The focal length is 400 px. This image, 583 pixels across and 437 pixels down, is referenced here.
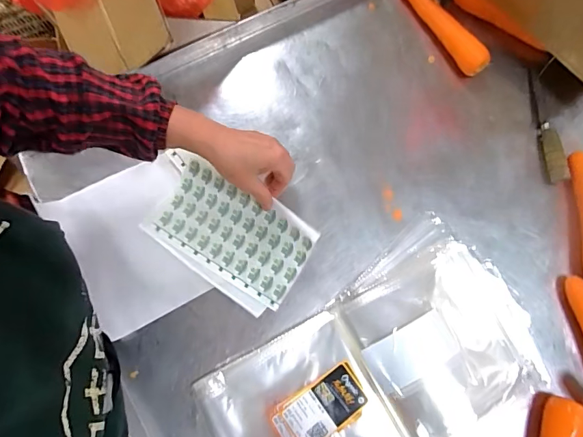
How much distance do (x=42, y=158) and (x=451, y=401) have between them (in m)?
0.644

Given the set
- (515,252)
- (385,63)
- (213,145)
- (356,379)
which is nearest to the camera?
(213,145)

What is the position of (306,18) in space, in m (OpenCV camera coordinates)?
(0.026, -0.333, 0.655)

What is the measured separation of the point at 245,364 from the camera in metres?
0.505

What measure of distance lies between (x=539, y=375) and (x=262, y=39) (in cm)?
64.6

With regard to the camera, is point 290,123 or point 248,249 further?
point 290,123

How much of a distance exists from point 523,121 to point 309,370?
1.655ft

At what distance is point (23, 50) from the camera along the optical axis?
14.61 inches

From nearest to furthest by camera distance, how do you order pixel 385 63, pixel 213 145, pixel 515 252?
pixel 213 145
pixel 515 252
pixel 385 63

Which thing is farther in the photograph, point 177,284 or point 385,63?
point 385,63

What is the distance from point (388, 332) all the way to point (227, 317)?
8.31 inches

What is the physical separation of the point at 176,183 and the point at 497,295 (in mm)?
481

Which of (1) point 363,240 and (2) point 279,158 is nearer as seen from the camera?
(2) point 279,158

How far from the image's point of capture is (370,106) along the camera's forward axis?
61.5 cm

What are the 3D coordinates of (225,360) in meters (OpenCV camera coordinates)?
(-0.084, 0.183, 0.516)

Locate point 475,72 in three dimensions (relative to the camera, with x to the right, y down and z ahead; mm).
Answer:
(287, -228, 600)

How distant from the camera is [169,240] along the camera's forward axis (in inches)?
21.88

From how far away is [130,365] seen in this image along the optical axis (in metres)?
0.517

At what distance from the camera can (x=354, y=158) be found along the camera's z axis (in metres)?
0.600

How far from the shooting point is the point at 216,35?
599mm

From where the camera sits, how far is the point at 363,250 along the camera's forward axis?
561mm

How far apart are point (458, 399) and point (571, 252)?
0.276 m

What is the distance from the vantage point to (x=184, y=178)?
1.855ft
